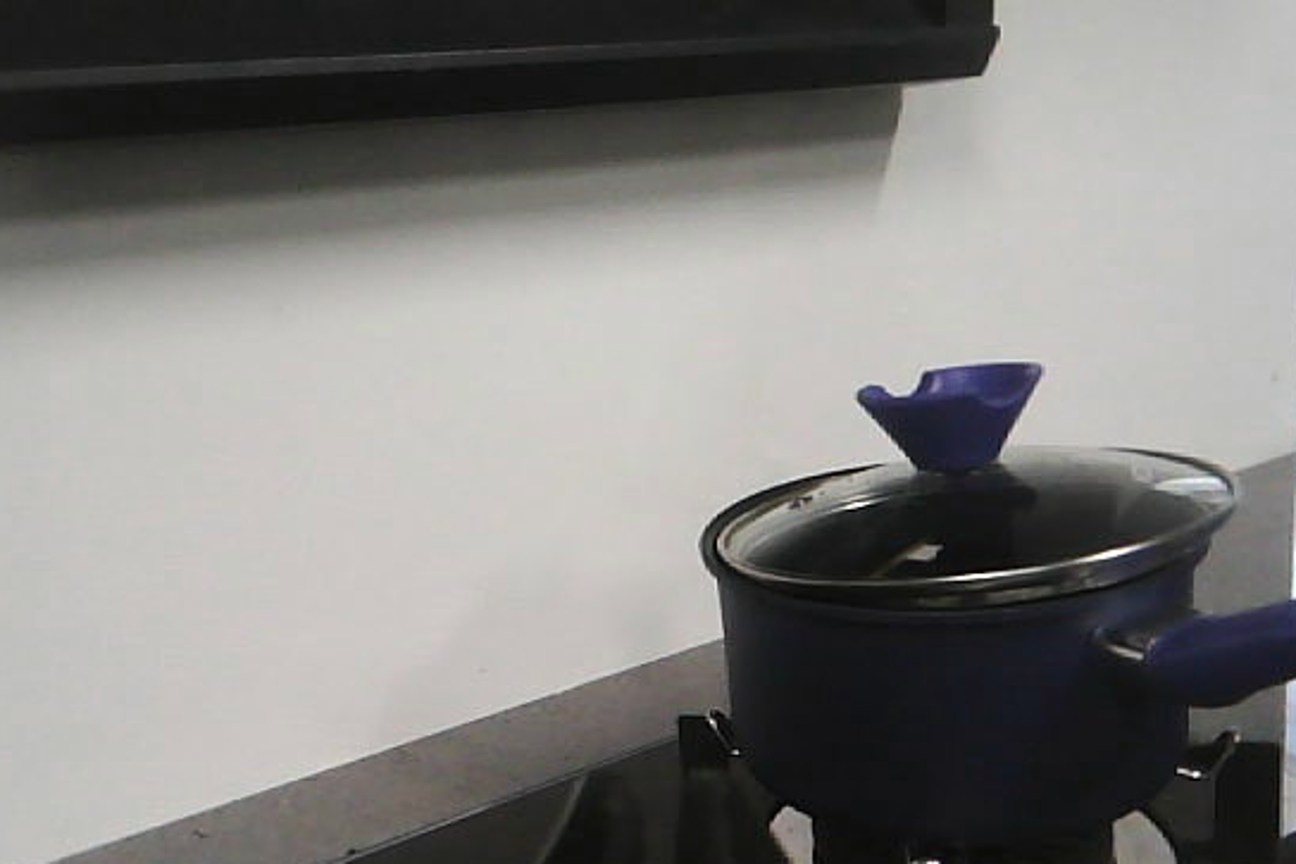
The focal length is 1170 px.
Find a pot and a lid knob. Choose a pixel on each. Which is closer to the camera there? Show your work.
Pot: at (970, 648), depth ≈ 33.4 cm
Lid knob: at (954, 422), depth ≈ 37.1 cm
Compare the depths: 33.4 < 37.1
Closer to the camera: pot
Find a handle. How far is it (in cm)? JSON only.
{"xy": [1213, 660], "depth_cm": 31.2}
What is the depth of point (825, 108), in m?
0.65
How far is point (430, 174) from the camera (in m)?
0.55
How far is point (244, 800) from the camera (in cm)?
57.2
